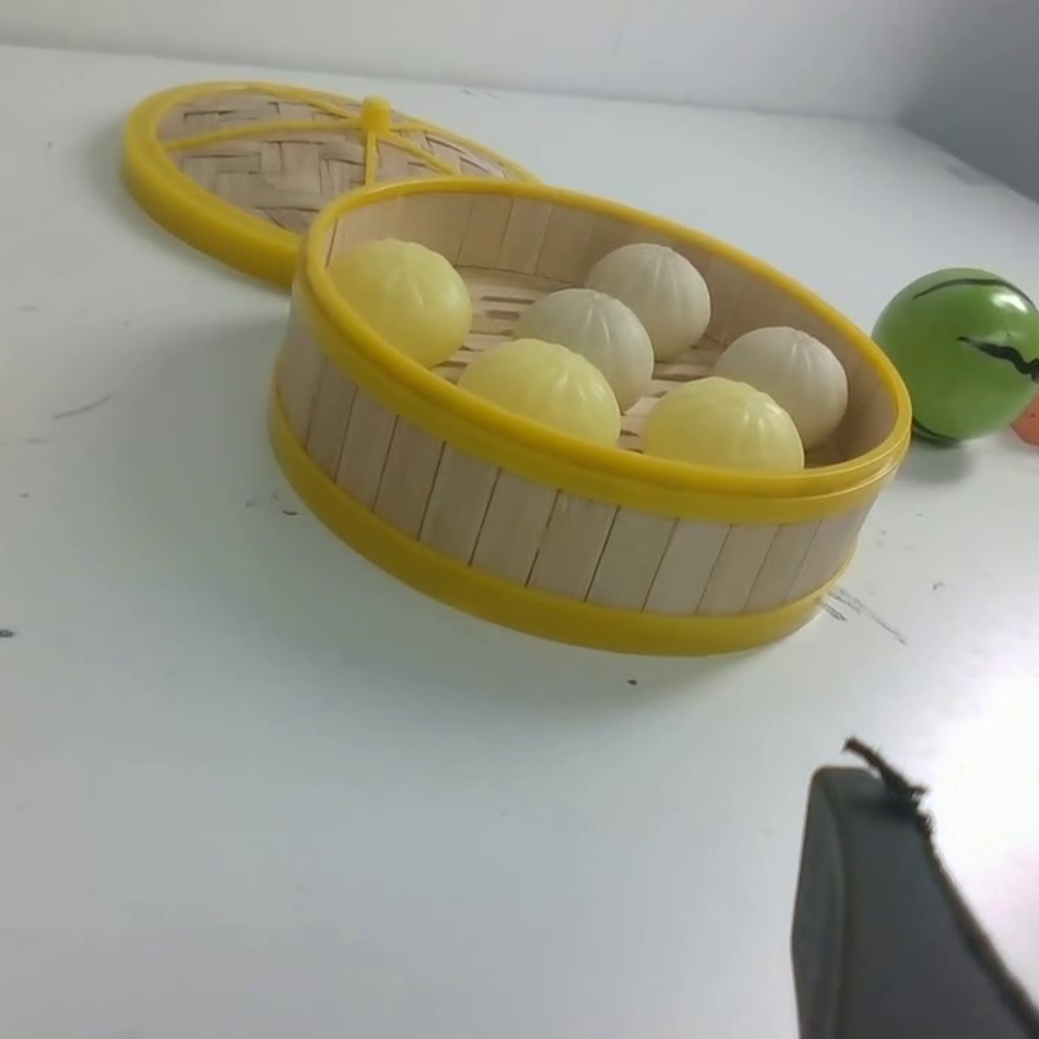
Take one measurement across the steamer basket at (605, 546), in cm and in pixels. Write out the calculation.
Real span ≈ 19.7 cm
Edges: (289, 324), (865, 516)
Apparent span = √((865 - 289)² + (516 - 324)²) = 607 px
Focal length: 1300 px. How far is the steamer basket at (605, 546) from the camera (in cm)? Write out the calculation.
Depth = focal length · real span / apparent span = 1300 · 19.7 / 607 = 42.2 cm
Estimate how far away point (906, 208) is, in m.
0.913
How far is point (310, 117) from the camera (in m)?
0.629
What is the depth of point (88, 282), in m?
0.504
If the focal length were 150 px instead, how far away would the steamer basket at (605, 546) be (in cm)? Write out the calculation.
Depth = focal length · real span / apparent span = 150 · 19.7 / 607 = 4.9 cm
